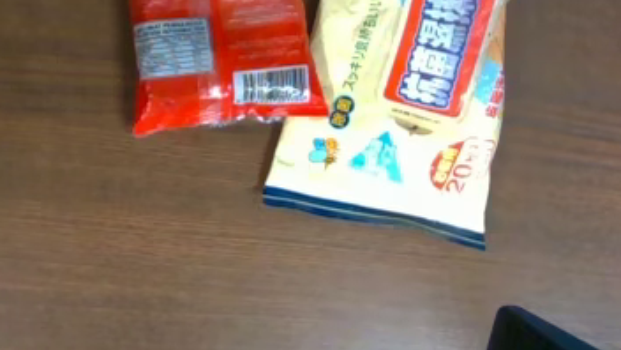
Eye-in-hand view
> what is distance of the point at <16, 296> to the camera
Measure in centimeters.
30.7 centimeters.
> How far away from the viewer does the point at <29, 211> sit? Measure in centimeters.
30.7 centimeters.
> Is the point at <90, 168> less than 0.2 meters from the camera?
Nope.
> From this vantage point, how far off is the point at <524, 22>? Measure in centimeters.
39.3 centimeters.
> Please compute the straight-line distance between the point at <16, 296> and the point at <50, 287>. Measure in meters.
0.019 meters.
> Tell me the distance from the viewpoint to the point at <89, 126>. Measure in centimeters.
31.5 centimeters.
